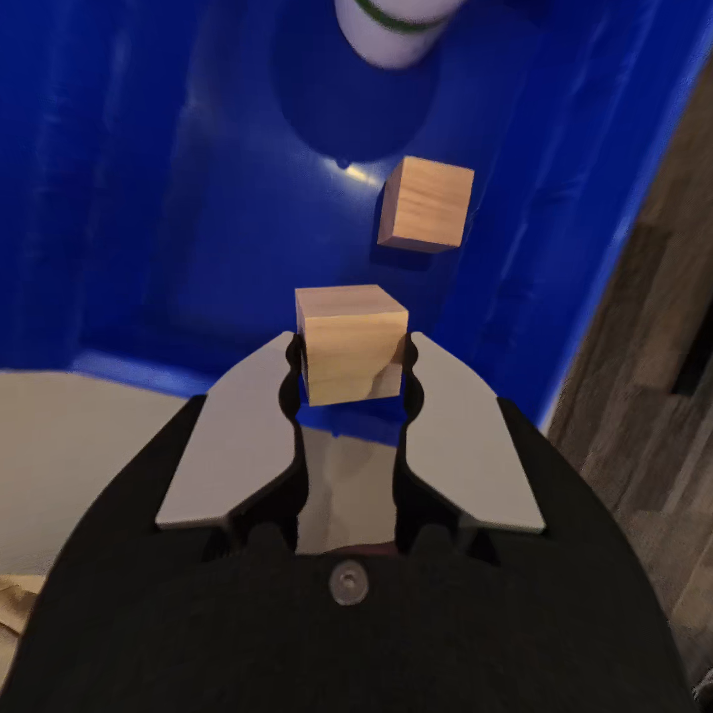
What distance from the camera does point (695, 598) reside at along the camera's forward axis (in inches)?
57.60

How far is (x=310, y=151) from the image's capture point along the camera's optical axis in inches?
7.55

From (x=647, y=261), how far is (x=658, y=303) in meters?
0.15

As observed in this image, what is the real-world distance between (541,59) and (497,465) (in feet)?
0.80

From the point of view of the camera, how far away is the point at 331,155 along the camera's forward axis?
0.636 feet

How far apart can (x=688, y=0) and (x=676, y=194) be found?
131.6 cm

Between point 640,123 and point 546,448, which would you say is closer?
point 546,448

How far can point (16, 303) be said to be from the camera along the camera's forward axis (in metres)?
0.12

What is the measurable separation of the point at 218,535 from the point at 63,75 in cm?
15.8

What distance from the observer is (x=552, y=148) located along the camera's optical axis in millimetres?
164

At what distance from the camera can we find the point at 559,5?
0.19 metres

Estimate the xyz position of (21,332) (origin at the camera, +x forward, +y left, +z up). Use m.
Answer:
(0.122, 0.128, 0.009)

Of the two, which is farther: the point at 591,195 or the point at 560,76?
the point at 560,76

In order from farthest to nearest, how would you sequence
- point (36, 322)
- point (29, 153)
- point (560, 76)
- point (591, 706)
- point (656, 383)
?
point (656, 383)
point (560, 76)
point (36, 322)
point (29, 153)
point (591, 706)

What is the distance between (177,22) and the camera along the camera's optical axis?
154 mm

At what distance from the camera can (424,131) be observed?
0.20 meters

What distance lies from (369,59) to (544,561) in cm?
24.1

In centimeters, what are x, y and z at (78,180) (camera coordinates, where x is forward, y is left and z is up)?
(12.8, 11.0, 7.0)

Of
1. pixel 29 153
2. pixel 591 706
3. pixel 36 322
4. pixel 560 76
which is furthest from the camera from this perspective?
pixel 560 76

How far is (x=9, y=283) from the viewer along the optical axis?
0.11 m

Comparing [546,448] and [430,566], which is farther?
[546,448]

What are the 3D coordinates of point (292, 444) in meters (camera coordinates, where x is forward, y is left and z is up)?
(0.076, 0.015, -0.021)

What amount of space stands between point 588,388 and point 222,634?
137.0cm
